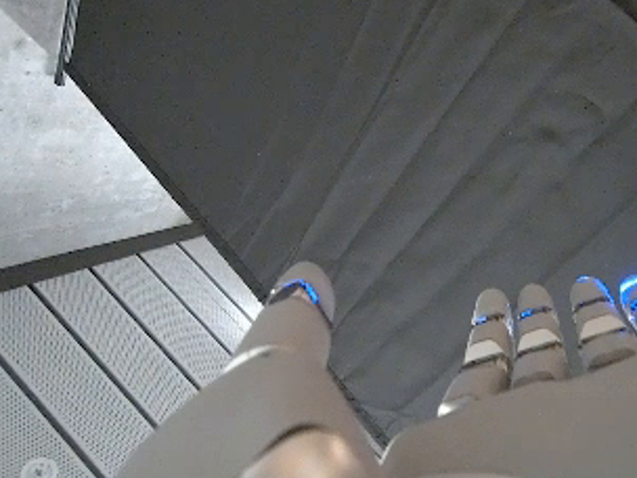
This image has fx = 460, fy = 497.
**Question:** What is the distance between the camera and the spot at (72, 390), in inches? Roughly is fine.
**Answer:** 59 inches from the camera.

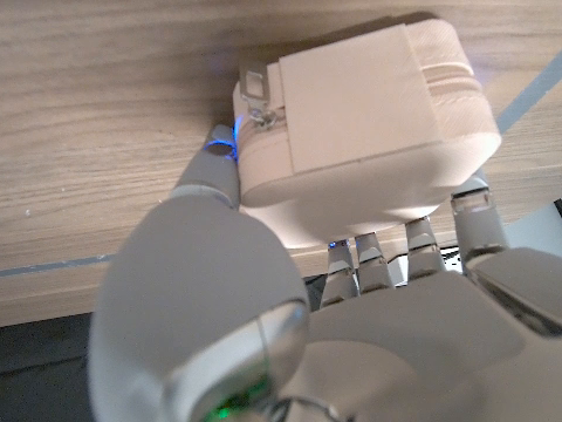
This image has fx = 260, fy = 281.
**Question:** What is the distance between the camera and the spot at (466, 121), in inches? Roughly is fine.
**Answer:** 3 inches from the camera.

